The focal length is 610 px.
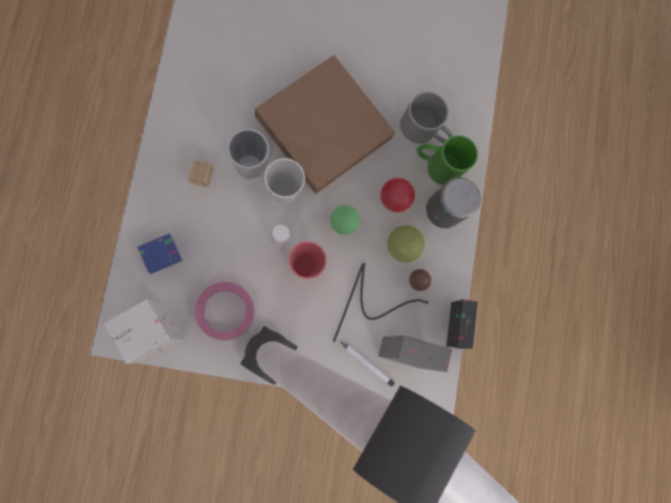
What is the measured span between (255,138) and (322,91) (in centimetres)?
17.1

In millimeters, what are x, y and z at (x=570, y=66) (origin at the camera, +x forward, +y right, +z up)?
(2085, 808, 635)

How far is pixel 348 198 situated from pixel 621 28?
153.0 cm

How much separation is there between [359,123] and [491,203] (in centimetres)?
94.6

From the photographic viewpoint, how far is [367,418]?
18.57 inches

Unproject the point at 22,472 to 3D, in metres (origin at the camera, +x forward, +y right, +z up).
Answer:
(1.685, -0.869, -0.613)

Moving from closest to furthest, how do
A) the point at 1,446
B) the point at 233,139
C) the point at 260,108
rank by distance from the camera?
the point at 233,139, the point at 260,108, the point at 1,446

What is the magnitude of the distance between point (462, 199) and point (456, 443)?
71.9 cm

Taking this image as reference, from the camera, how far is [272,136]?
1.159 metres

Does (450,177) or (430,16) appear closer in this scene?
(450,177)

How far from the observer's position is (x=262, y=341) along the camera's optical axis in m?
0.914

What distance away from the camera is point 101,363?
69.06 inches

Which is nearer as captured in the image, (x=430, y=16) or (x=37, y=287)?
(x=430, y=16)

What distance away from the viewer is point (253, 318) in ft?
3.617

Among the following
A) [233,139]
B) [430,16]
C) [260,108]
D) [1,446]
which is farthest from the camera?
[1,446]

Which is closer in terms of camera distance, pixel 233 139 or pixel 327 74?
pixel 233 139

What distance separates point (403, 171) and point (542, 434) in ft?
3.666

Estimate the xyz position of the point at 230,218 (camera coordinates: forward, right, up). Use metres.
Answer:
(1.138, -0.197, 0.062)

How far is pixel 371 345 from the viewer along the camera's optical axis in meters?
1.133

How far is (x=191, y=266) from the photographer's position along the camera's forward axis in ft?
3.660

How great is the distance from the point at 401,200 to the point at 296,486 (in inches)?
40.93

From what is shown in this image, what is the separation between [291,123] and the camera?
113.6 centimetres

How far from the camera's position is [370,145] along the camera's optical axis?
114.8cm
